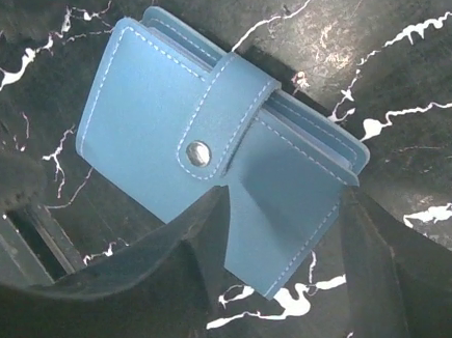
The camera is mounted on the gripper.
Width across the blue card holder, please.
A: 5.0 cm
B: 42.9 cm
C: 10.2 cm
D: 21.0 cm
C
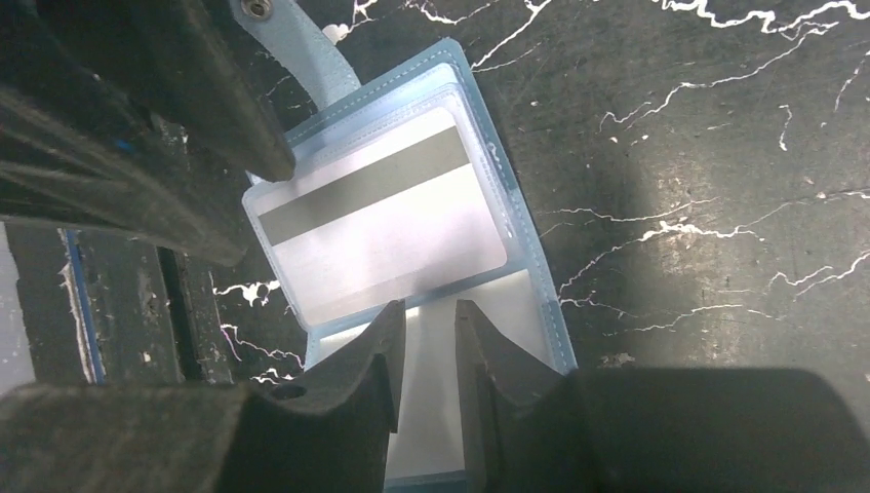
Width across the pocketed credit card, please.
A: 8.4 cm
B: 5.5 cm
C: 3.6 cm
D: 2.4 cm
B
